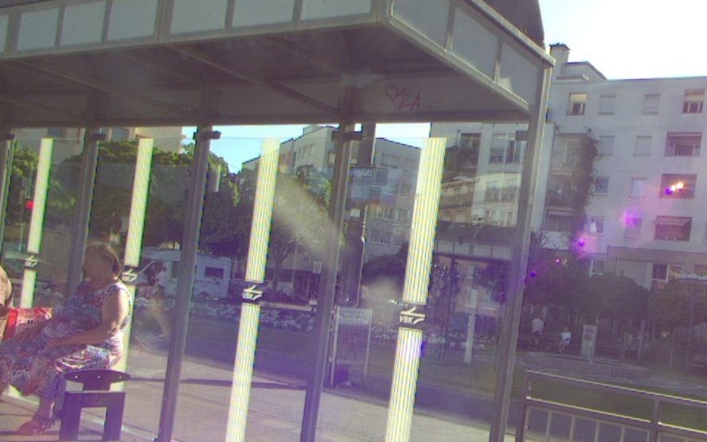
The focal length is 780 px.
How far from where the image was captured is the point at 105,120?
6.55 m

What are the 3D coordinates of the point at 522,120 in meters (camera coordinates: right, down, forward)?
(0.90, -0.51, 4.10)

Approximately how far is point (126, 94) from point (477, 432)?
6366 millimetres

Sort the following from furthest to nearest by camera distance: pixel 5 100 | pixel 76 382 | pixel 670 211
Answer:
pixel 670 211 > pixel 5 100 > pixel 76 382

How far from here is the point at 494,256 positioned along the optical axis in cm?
3426

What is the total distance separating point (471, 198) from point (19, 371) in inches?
2230

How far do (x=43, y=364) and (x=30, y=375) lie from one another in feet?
0.35

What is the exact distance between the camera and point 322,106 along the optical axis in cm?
508

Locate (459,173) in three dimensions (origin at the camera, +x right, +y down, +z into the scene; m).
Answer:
(8.64, -3.62, 63.07)

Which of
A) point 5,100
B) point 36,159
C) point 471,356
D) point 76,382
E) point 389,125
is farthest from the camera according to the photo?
point 471,356

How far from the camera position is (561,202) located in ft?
187

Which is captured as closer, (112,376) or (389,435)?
(112,376)

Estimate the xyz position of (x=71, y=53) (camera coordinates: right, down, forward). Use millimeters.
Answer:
(-1386, -791, 4321)

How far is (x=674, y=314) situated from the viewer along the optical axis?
31.0m

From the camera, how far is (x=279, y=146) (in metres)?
5.30

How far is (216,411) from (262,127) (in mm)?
3868

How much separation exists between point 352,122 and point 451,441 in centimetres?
468

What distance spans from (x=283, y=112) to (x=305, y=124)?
25 centimetres

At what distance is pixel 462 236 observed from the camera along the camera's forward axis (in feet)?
113

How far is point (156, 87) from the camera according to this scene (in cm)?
614

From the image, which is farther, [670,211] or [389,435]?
[670,211]

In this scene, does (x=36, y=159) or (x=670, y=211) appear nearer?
(x=36, y=159)

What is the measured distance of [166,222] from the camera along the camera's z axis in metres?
45.9
